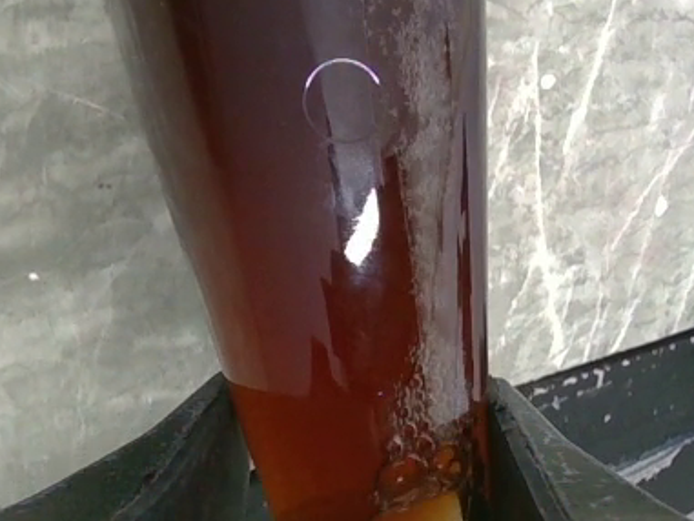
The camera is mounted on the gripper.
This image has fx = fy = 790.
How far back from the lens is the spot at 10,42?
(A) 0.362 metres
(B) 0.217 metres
B
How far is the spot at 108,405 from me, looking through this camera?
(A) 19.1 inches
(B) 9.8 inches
B
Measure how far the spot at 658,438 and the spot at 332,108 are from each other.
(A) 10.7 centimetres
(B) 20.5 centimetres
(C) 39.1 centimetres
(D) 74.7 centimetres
C
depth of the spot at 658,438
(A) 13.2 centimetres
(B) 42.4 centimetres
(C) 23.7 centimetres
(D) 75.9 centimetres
B
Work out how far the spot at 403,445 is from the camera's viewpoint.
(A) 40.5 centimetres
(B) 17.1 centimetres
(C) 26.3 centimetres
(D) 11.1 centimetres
D
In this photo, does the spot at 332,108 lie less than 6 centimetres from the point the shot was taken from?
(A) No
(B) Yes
A
